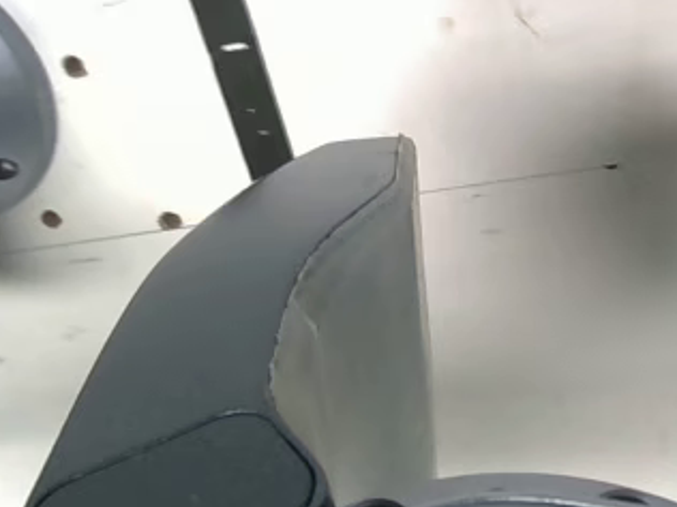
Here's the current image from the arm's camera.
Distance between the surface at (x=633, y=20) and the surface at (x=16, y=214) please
25.5 centimeters.
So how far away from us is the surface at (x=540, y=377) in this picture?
35.8 centimeters.
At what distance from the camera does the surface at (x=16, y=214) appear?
35.7 centimeters.
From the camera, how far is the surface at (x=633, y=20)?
27.5 centimeters.
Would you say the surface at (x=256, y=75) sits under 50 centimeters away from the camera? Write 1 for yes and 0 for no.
1
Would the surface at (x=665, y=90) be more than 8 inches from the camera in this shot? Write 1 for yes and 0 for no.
1
